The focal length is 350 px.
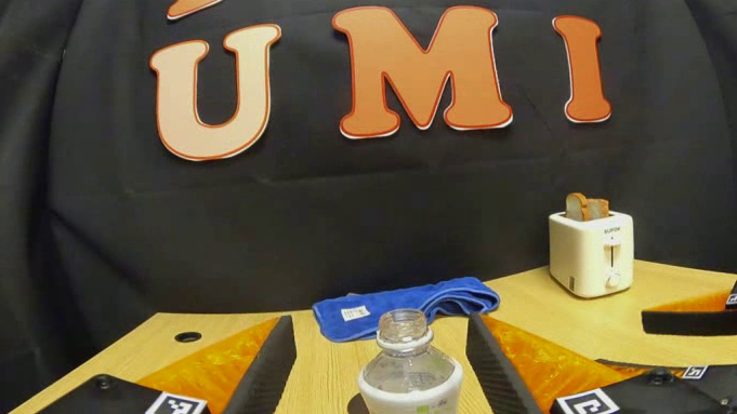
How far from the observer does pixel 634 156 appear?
0.599 metres

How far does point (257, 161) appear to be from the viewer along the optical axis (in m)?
0.571

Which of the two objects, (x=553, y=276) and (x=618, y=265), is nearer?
(x=618, y=265)

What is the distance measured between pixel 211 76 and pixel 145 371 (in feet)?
1.932

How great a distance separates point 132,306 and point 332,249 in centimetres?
48.5

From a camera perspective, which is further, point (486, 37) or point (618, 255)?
point (486, 37)

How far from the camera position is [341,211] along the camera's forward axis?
603 millimetres

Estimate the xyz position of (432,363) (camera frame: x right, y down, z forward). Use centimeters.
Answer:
(3.5, 10.1, 17.5)

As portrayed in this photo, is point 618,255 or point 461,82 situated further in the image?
point 461,82

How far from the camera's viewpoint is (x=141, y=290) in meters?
0.602

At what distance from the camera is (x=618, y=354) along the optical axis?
30.4cm

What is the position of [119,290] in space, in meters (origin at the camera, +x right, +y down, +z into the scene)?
(-0.538, 0.223, 0.592)

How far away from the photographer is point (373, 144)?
0.580m

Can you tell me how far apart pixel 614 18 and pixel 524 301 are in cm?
78.2

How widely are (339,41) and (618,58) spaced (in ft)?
2.122

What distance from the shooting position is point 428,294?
56.6cm

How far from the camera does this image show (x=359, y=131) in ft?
1.880

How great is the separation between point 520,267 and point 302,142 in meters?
0.525

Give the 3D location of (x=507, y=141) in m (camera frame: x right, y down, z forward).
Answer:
(0.262, -0.137, 0.605)

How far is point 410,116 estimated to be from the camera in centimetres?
57.7

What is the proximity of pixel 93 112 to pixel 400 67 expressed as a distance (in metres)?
0.664
